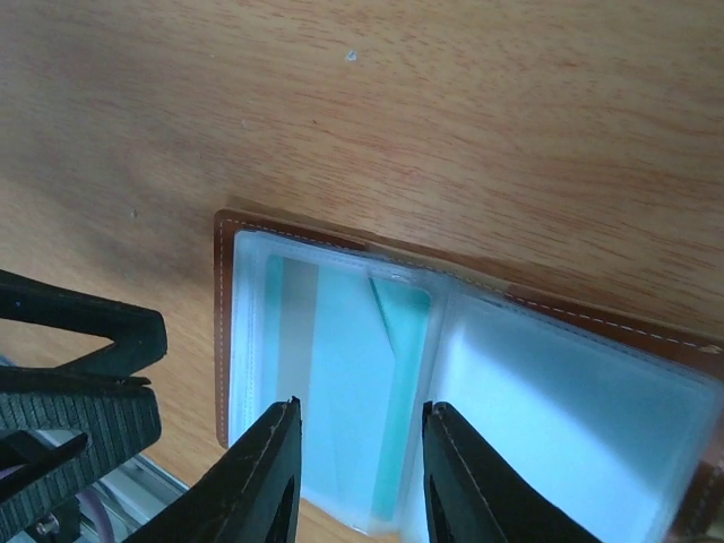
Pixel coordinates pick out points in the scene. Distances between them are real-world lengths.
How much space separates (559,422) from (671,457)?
0.024 meters

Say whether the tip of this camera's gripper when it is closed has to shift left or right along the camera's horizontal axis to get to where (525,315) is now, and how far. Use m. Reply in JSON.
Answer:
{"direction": "right", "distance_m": 0.041}

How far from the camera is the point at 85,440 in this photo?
102 millimetres

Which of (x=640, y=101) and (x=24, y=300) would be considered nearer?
(x=640, y=101)

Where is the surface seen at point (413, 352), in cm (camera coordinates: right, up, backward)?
(1.6, -2.4, -12.7)

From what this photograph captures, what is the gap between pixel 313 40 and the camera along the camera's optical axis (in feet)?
0.423

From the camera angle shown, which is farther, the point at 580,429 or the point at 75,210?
the point at 75,210

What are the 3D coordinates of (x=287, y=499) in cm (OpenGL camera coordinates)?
(-1.4, -4.6, -8.8)

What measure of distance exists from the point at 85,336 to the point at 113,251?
0.058m

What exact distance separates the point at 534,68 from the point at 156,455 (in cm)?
23.1

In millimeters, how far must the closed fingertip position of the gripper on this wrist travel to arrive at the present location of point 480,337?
41

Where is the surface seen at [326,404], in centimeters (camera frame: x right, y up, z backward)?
(-1.1, -4.5, -14.6)

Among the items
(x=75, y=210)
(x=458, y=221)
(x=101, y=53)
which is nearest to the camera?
(x=458, y=221)

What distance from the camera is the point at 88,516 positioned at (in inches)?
10.30

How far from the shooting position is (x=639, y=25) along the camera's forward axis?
0.095 meters

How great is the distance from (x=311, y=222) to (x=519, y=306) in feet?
0.225

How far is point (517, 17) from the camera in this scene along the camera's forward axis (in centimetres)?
10.5

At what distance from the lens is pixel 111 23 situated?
162 mm

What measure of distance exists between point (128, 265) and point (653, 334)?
19.2cm

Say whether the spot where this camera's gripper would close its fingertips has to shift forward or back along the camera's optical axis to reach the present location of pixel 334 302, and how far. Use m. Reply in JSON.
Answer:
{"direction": "forward", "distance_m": 0.039}

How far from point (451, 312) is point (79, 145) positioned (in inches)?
6.73

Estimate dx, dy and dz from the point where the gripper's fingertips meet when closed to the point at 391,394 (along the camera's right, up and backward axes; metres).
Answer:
(0.009, -0.004, -0.038)

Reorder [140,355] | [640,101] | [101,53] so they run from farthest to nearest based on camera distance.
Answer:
[101,53]
[140,355]
[640,101]

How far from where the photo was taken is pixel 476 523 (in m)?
0.060

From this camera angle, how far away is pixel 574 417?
0.109 m

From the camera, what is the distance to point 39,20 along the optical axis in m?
0.180

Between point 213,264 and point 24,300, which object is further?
point 213,264
